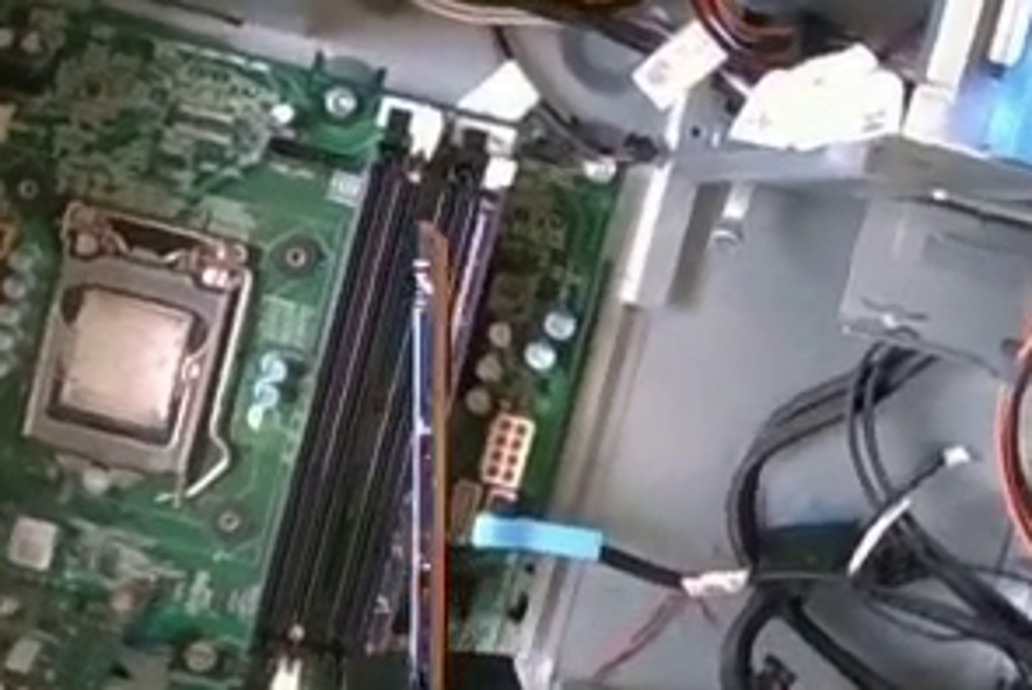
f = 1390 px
Query: How wide is the processor socket, so I know how far to open the claw, in centimetres? Just the number.
Result: 5.0
Query: The processor socket @ (145, 320) to the green motherboard @ (33, 257), how far, in centimetres? Just the number.
Result: 3.4
Query: How far is the processor socket from me, looking through this camera, in centimetres? Just the number.
Result: 37.3
